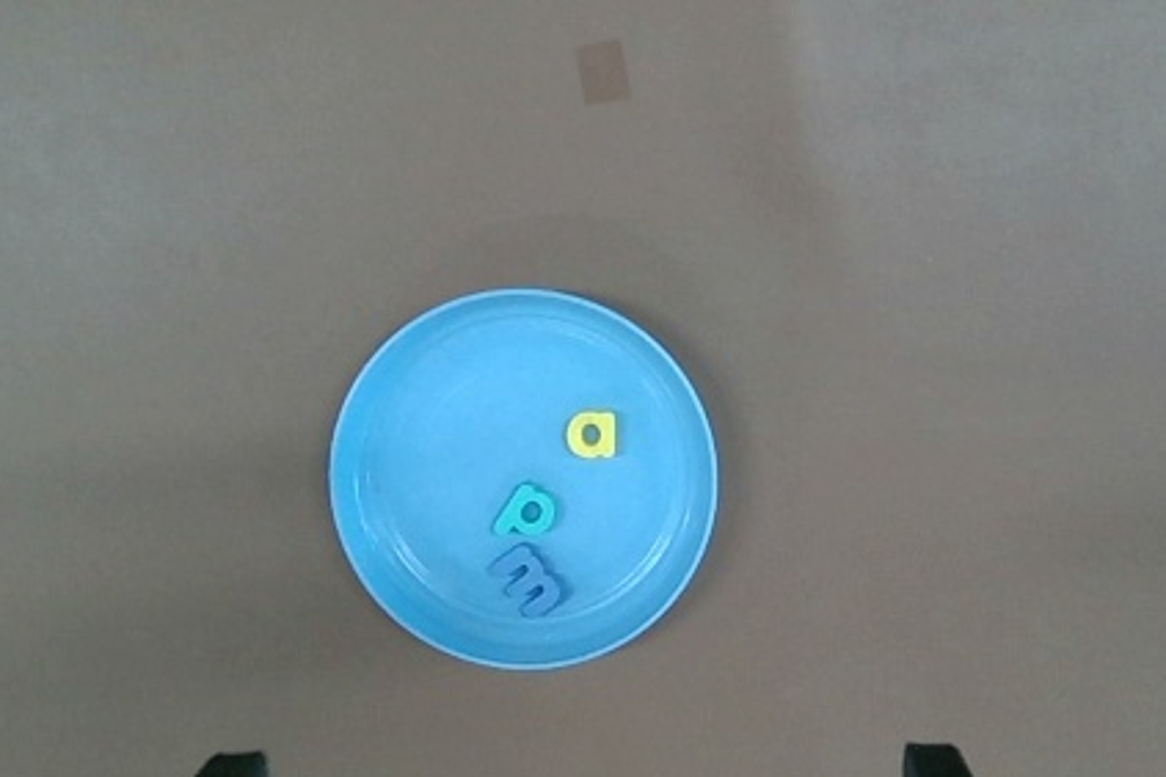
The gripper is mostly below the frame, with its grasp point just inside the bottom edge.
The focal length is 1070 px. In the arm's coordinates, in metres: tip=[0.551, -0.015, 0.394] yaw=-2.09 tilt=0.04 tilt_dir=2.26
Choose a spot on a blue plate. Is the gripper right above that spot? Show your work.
Blue plate: pixel (525, 456)
Going straight down, the gripper lands at: (650, 390)
Offset right in the picture ≈ -0.066 m
Offset up in the picture ≈ -0.033 m
Picture right, in the arm's axes = (cos(yaw), sin(yaw)) = (cos(-2.09), sin(-2.09)) = (-0.496, -0.868)
Picture up, in the arm's axes = (-sin(yaw), cos(yaw)) = (0.868, -0.496)
Move = offset right × picture right + offset up × picture up = -0.066 × (-0.496, -0.868) + (-0.033) × (0.868, -0.496) = (0.004, 0.074) m
Target = tip + move = (0.551, -0.015) + (0.004, 0.074) = (0.555, 0.059) m
Distance to move = √(0.004² + 0.074²) = 0.074 m
Lined up (within 0.02 m)? 0.074 ≥ 0.02, so no
